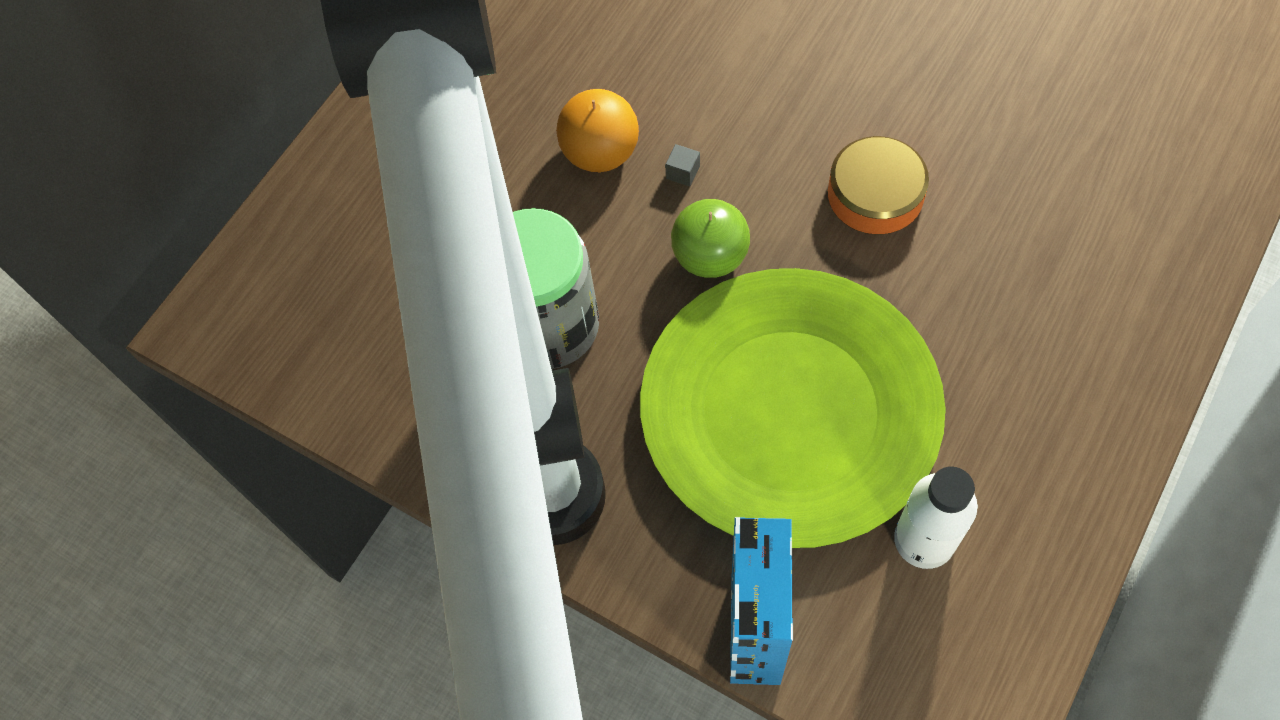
**Question:** Tell me the distance from the viewpoint to the cube at (682,165).
1) 5.776 m
2) 1.106 m
3) 3.329 m
4) 1.918 m
**Answer:** 2

**Question:** Depth to the bottle at (936,518), please.
1) 0.475 m
2) 0.878 m
**Answer:** 2

**Question:** How far does the camera sit from pixel (801,516)?
1) 1.458 m
2) 0.437 m
3) 0.976 m
4) 0.653 m
**Answer:** 3

**Question:** Estimate the distance between the camera and the box at (761,600).
1) 1.277 m
2) 0.804 m
**Answer:** 2

**Question:** How far do you reckon pixel (801,516) is from the cube at (682,165)?
1) 0.335 m
2) 0.931 m
3) 0.663 m
4) 0.471 m
**Answer:** 1

**Question:** I need to know if the plate at (793,405) is closer than 0.4 m to the camera.
1) Yes
2) No
**Answer:** 2

**Question:** Nearer to camera: pixel (283,512), or pixel (933,481)?
1) pixel (283,512)
2) pixel (933,481)
**Answer:** 2

**Question:** need distance the plate at (793,405) to the bottle at (936,518)
1) 0.089 m
2) 0.184 m
3) 0.043 m
**Answer:** 2

